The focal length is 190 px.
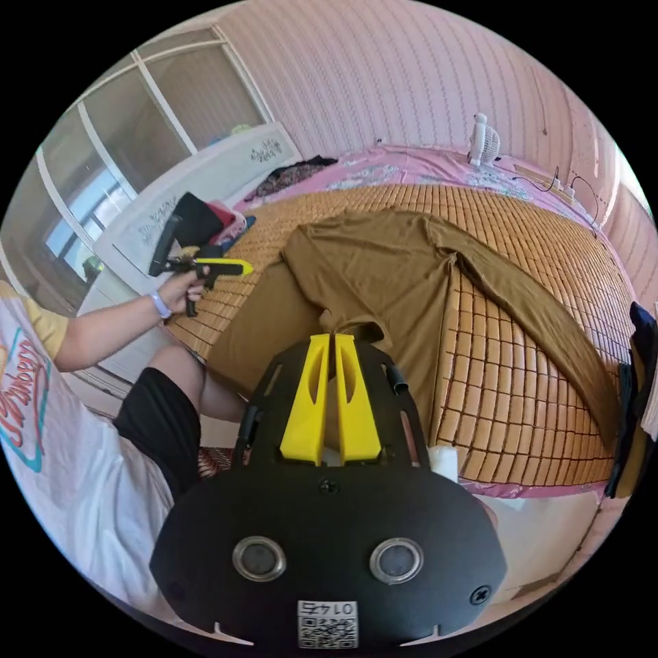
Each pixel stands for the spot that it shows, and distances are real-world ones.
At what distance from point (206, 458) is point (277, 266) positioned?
540mm

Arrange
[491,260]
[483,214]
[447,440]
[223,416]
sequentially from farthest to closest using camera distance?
[223,416], [483,214], [491,260], [447,440]

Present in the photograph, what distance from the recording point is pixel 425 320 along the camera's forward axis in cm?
30.9

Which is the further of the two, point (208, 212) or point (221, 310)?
point (208, 212)

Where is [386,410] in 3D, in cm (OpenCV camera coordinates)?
(2.2, 2.9, 7.1)

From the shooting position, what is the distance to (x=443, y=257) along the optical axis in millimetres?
361

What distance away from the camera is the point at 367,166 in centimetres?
89.0

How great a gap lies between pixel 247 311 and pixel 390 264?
36.4 cm

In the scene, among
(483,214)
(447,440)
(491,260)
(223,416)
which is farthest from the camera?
(223,416)

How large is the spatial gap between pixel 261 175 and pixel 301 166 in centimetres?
48.7

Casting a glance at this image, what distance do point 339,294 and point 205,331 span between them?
399mm

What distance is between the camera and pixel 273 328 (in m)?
0.408

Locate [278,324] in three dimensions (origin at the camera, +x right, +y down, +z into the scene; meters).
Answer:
(-0.111, -0.025, 0.409)

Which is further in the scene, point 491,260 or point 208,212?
point 208,212

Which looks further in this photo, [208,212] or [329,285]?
[208,212]

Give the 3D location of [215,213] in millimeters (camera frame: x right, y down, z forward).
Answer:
(-513, -549, 675)

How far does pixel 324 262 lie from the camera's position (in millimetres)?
471

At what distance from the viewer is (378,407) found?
7.2 cm

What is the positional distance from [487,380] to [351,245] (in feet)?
1.439

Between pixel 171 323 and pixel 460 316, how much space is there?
91.8 cm

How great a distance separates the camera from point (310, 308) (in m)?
0.403

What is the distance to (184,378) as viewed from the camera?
17.25 inches

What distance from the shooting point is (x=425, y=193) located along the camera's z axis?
542 mm
